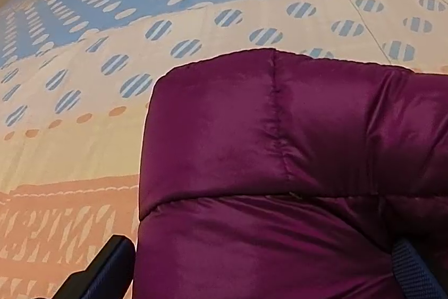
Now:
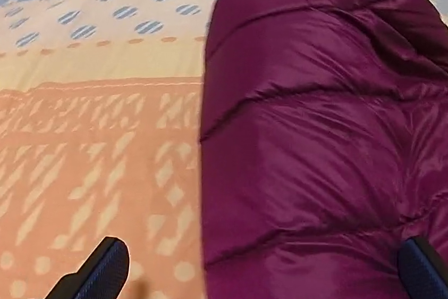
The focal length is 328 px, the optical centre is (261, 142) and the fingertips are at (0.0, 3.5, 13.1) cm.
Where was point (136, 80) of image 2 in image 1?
[109, 181]
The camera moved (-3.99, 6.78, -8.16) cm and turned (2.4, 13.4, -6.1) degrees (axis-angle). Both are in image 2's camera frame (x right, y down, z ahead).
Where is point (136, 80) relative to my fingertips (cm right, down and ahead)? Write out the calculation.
In image 1: (109, 181)
Lens distortion: large, but it mostly cancels out here
Without the rotation = (109, 181) rotated by (-2.4, -13.4, 6.1) degrees = (-4, 179)
Disparity in x = -4 - 136 = -140 px
Pixels from centre = -4 - 261 = -265 px
Depth = (focal length * move right - pixels from centre * move ahead) / disparity = (328 * (-3.99) - (-265) * (-8.16)) / (-140) = (-1308.72 - 2162.4) / (-140) = -3471.12 / (-140) = 24.8 cm
Right of the camera: about -10.1 cm
Down from the camera: about -5.1 cm
Offset = (right, down, depth) - fingertips = (-10.1, -5.1, 24.8) - (0.0, 3.5, 13.1) = (-10.1, -8.6, 11.7) cm
Would closing now pinch that exact spot? no
